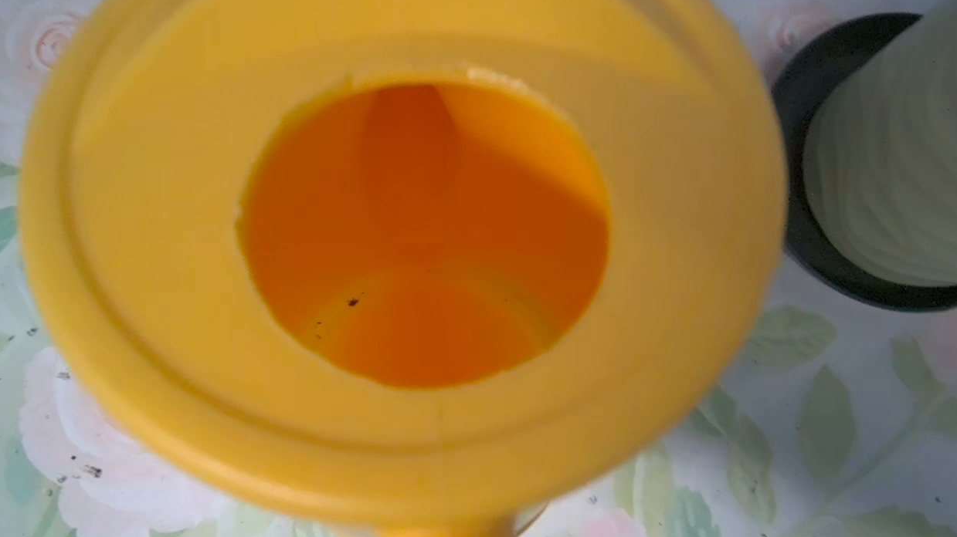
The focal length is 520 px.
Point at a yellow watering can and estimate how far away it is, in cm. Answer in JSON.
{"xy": [497, 62], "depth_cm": 6.5}
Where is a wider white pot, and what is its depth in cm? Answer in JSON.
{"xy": [934, 207], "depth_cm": 18.3}
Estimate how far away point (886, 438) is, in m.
0.24
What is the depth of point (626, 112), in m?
0.07
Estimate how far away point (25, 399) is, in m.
0.26
